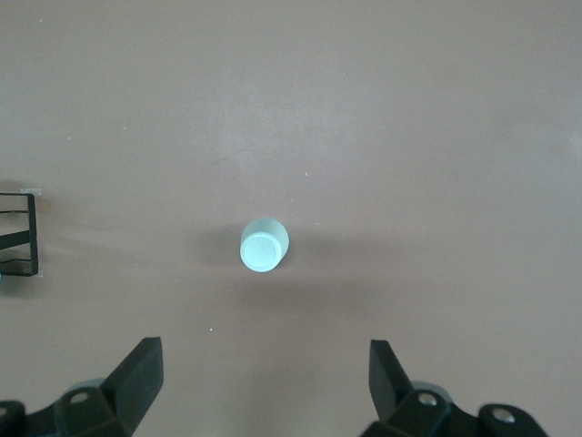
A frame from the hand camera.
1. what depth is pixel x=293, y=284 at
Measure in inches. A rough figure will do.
23 inches
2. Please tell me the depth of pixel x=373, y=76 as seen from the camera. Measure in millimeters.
529 millimeters
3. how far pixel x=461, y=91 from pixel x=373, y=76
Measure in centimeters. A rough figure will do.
14 centimeters
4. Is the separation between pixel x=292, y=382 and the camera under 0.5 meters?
no
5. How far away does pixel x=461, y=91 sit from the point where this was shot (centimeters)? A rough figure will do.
53 centimeters
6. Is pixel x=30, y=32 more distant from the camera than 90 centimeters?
no
